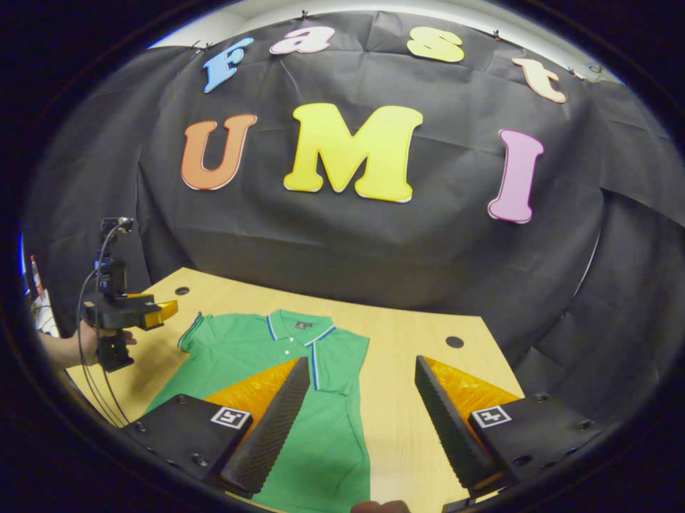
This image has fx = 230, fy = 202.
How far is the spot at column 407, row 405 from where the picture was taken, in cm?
33.4 cm
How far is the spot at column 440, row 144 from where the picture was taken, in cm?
47.6 cm
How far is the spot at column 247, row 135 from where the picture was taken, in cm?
55.1 cm
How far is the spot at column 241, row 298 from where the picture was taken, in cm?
64.9 cm
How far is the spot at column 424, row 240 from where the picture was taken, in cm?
57.4 cm
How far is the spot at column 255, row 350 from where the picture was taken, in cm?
45.1 cm
